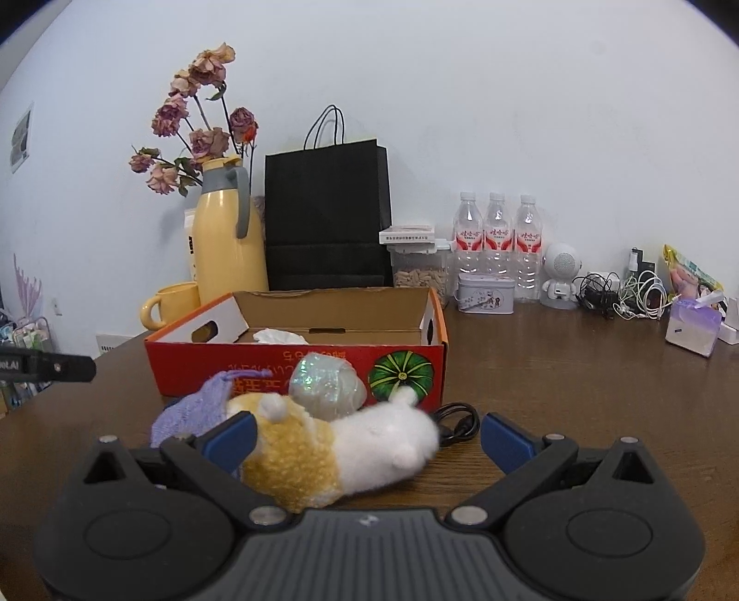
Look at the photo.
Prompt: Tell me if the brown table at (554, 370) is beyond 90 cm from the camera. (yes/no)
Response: no

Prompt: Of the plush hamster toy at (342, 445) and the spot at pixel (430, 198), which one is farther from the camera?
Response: The spot at pixel (430, 198), by depth.

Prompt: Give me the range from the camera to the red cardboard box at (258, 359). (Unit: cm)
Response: Roughly 31.7 cm.

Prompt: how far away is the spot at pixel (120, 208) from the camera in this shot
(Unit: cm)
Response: It's roughly 88.4 cm from the lens.

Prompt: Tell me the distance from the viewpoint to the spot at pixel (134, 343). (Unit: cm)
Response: Depth: 54.2 cm.

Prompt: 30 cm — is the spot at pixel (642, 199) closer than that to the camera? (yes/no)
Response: no

